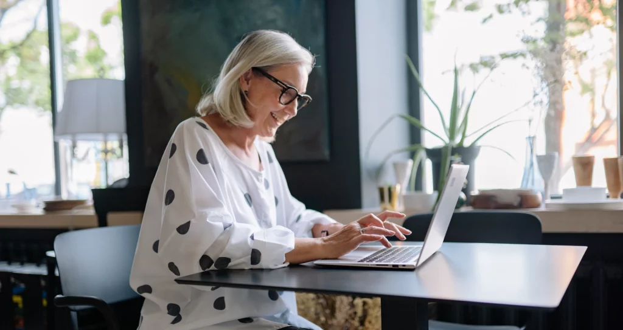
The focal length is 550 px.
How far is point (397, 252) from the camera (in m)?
1.180
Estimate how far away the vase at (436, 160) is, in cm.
225.8
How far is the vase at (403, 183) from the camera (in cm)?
234.0
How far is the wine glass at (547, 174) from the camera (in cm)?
213.1
